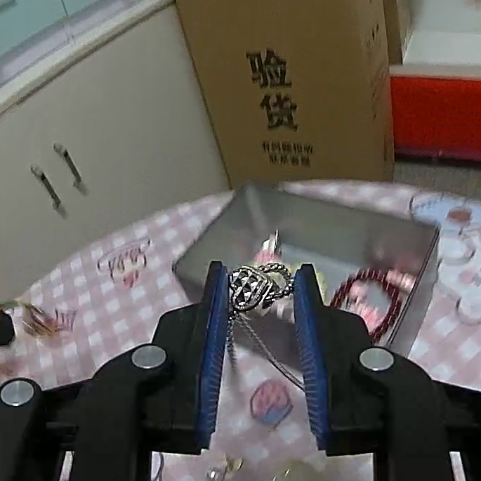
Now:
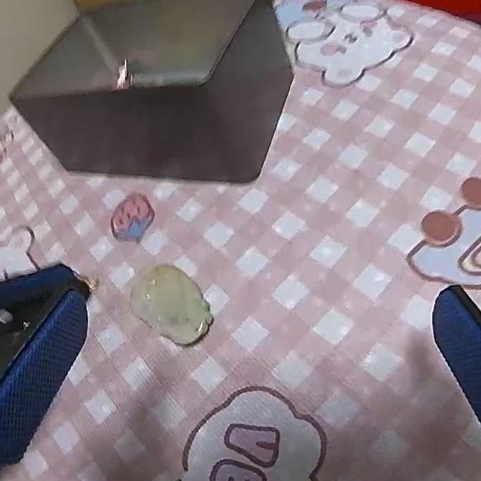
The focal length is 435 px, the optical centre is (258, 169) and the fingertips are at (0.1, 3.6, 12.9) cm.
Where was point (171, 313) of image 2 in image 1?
out of view
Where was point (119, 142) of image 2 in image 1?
[263, 322]
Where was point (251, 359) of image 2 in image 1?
out of view
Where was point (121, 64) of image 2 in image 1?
[272, 233]
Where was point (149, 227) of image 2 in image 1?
[286, 418]
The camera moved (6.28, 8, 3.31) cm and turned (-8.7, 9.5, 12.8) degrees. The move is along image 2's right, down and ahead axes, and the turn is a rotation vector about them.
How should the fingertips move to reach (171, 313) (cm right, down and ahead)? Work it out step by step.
In image 1: out of view, so can't triangulate
Depth ≈ 17.5 cm
Right of the camera ≈ -3.7 cm
Down from the camera ≈ 6.1 cm
Offset = (right, down, depth) - fingertips = (-3.7, 6.1, 17.5) - (0.1, 3.6, 12.9) = (-3.8, 2.5, 4.6) cm
Would the fingertips close on that exact spot? no
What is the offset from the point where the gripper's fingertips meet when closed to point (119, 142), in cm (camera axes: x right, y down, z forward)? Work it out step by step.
In image 1: (263, 322)
Lens distortion: too large to triangulate
Depth ≈ 22.0 cm
Right of the camera ≈ -7.3 cm
Down from the camera ≈ -1.4 cm
Offset = (right, down, depth) - fingertips = (-7.3, -1.4, 22.0) - (0.1, 3.6, 12.9) = (-7.4, -5.0, 9.1) cm
Would the fingertips close on that exact spot? no
